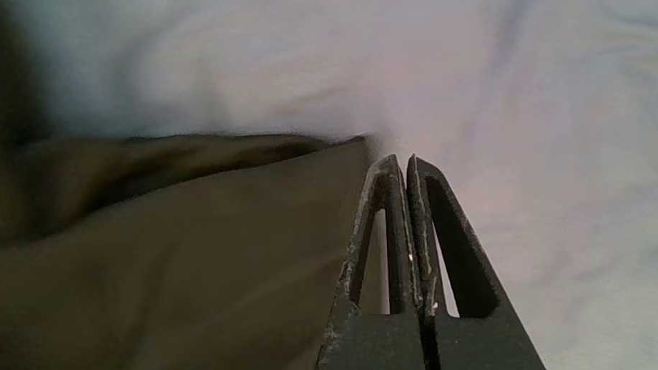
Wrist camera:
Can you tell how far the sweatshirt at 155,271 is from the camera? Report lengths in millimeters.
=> It's 383 mm away.
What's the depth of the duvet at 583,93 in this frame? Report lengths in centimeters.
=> The duvet at 583,93 sits about 36.8 cm away.
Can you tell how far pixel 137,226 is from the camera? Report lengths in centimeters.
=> Its depth is about 37.0 cm.
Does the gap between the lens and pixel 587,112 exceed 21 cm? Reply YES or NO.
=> YES
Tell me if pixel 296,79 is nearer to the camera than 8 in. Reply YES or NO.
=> NO
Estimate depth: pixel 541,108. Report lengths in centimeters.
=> The depth is 37.1 cm.
